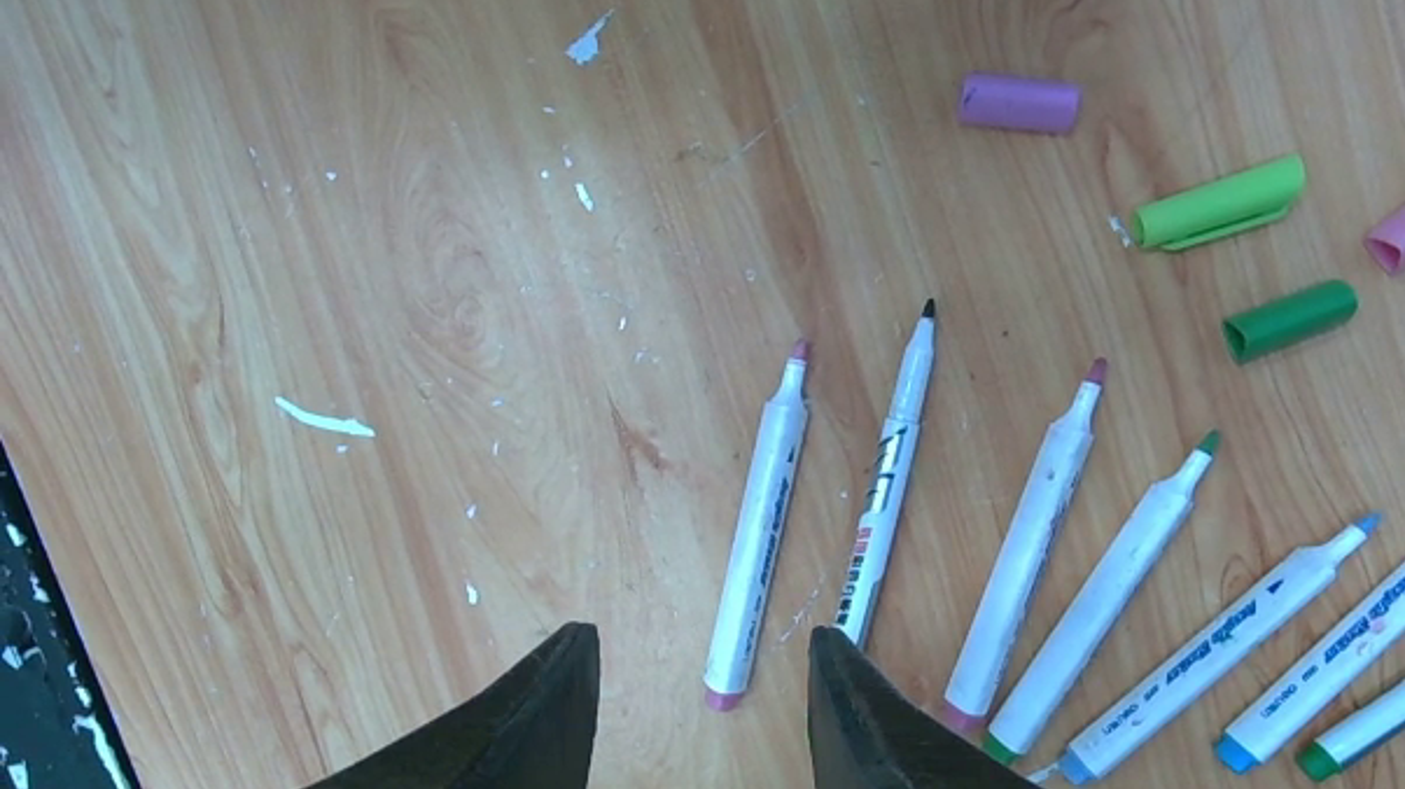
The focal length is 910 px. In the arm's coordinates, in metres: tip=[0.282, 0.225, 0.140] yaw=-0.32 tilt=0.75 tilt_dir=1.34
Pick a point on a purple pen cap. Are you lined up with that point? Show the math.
Purple pen cap: at (993, 99)
Going straight down, the gripper lands at: (750, 551)
Offset right in the image ≈ 0.065 m
Offset up in the image ≈ 0.124 m
Image right, in the arm's axes = (cos(yaw), sin(yaw)) = (cos(-0.32), sin(-0.32)) = (0.949, -0.315)
Image up, in the arm's axes = (-sin(yaw), cos(yaw)) = (0.315, 0.949)
Move = offset right · image right + offset up · image up = 0.065 · (0.949, -0.315) + 0.124 · (0.315, 0.949) = (0.101, 0.097) m
Goal = tip + move = (0.282, 0.225) + (0.101, 0.097) = (0.383, 0.322) m
Distance to move = √(0.101² + 0.097²) = 0.140 m
Lined up (within 0.02 m)? 0.140 ≥ 0.02, so no
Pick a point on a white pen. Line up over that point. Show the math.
White pen: at (899, 430)
Going straight down, the gripper lands at: (750, 551)
Offset right in the image ≈ 0.042 m
Offset up in the image ≈ 0.035 m
Image right, in the arm's axes = (cos(yaw), sin(yaw)) = (cos(-0.32), sin(-0.32)) = (0.949, -0.315)
Image up, in the arm's axes = (-sin(yaw), cos(yaw)) = (0.315, 0.949)
Move = offset right · image right + offset up · image up = 0.042 · (0.949, -0.315) + 0.035 · (0.315, 0.949) = (0.051, 0.020) m
Goal = tip + move = (0.282, 0.225) + (0.051, 0.020) = (0.333, 0.245) m
Distance to move = √(0.051² + 0.020²) = 0.055 m
Lined up before the move (within 0.02 m)? 0.055 ≥ 0.02, so no
